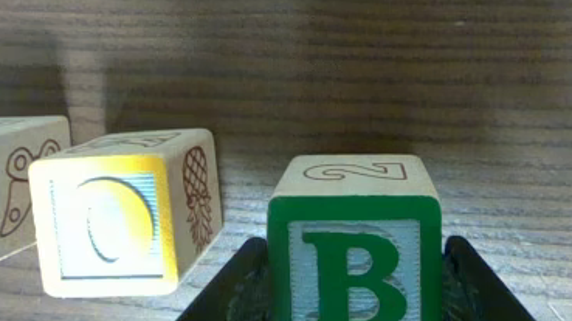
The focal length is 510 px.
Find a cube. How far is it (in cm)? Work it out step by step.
Location: (127, 203)
Edges: (36, 223), (219, 206)
Size in pixels = sqrt((219 - 36)^2 + (223 - 206)^2) = 184 px
Real size: about 3.9 cm
Distance = focal length * real size / size in pixels = 510 * 3.9 / 184 = 10.8 cm
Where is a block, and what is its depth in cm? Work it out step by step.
Location: (354, 219)
Edges: (270, 255), (441, 255)
Size in pixels = 441 - 270 = 171 px
Real size: about 2.8 cm
Distance = focal length * real size / size in pixels = 510 * 2.8 / 171 = 8.4 cm
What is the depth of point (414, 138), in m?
0.13
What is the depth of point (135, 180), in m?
0.10
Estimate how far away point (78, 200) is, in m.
0.10
